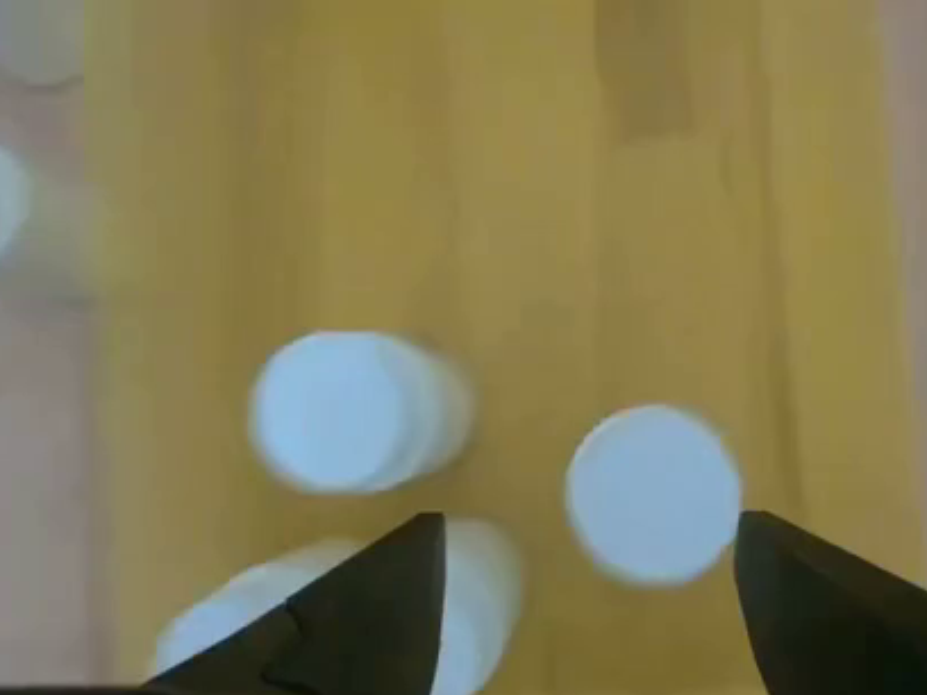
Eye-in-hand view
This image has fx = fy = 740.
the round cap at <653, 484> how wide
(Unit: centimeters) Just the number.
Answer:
3.6
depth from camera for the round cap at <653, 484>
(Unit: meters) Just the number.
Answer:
0.158
